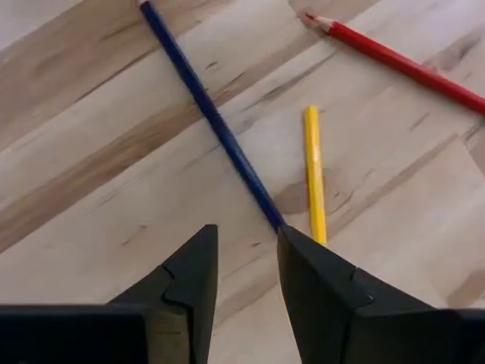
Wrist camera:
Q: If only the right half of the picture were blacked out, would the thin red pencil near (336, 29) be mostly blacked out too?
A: yes
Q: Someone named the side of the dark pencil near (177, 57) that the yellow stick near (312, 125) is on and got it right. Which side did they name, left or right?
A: right
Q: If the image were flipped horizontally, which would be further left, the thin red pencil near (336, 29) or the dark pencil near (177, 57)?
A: the thin red pencil
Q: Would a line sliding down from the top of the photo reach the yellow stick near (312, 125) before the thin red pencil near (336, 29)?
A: no
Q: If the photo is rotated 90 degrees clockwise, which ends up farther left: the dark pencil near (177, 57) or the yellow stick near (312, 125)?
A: the yellow stick
